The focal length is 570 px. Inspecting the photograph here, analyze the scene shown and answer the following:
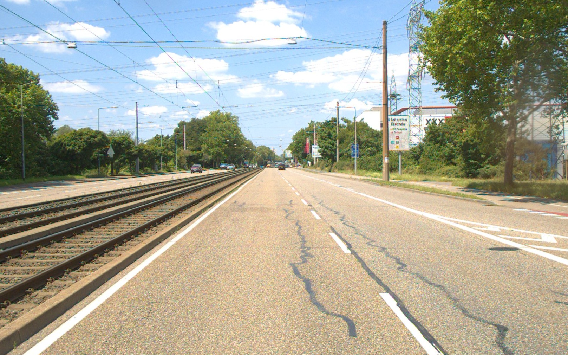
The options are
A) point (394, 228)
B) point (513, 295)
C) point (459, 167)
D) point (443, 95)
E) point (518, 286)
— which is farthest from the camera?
point (459, 167)

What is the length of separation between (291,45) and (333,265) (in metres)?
28.0

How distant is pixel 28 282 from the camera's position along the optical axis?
27.5ft

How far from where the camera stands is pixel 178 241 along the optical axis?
36.6 ft

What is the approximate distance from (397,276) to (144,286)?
3379 millimetres

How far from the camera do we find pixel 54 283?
8.01 metres

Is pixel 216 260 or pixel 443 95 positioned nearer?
pixel 216 260

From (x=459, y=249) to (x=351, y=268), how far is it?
9.42 feet

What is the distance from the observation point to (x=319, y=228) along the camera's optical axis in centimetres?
1354

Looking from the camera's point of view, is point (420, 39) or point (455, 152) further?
point (455, 152)

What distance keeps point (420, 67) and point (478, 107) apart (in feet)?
13.4

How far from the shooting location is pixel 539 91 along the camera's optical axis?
30.5 m

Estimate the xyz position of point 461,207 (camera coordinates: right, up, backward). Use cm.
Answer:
(616, -101, -1965)

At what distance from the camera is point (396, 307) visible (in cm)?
610

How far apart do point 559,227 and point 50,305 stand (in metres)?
12.0

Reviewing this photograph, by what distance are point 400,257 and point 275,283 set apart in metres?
2.90

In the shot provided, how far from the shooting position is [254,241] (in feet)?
36.6

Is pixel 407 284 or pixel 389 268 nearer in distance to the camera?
pixel 407 284

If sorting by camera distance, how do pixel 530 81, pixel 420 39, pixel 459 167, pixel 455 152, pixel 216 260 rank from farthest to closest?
pixel 455 152, pixel 459 167, pixel 530 81, pixel 420 39, pixel 216 260

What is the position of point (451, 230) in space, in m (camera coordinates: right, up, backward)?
(3.93, -1.17, -13.25)

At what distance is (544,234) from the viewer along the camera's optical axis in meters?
12.3

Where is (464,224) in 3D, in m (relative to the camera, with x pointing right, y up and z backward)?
(4.60, -1.14, -14.42)

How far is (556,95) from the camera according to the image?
97.0 feet
